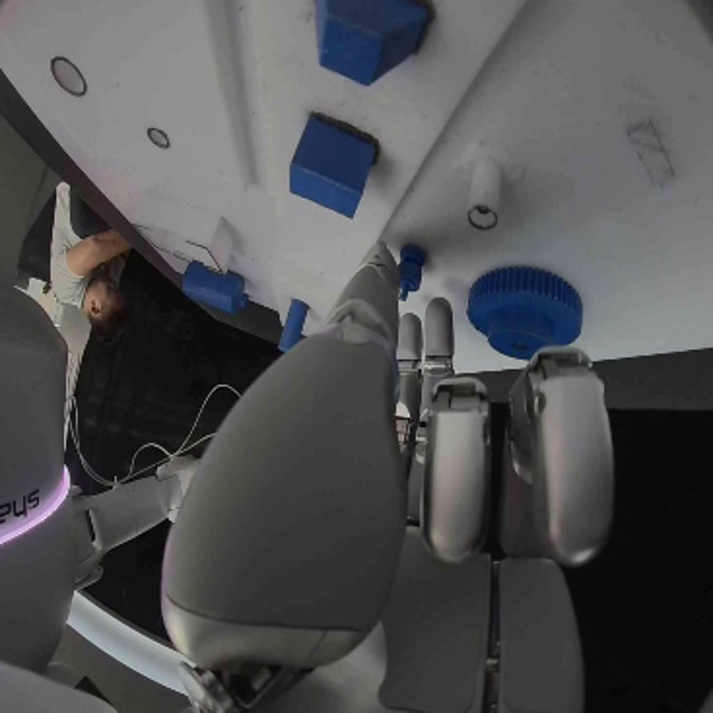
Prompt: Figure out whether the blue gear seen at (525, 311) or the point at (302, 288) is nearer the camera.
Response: blue gear seen at (525, 311)

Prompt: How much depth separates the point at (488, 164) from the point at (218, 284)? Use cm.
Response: 16.0

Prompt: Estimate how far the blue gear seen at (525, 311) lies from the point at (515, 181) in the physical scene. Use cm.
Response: 5.5

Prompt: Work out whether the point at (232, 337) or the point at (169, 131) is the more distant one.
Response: point at (232, 337)

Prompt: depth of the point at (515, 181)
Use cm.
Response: 7.0

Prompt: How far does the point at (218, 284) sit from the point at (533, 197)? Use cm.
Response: 24.8

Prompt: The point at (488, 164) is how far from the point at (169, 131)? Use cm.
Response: 12.1

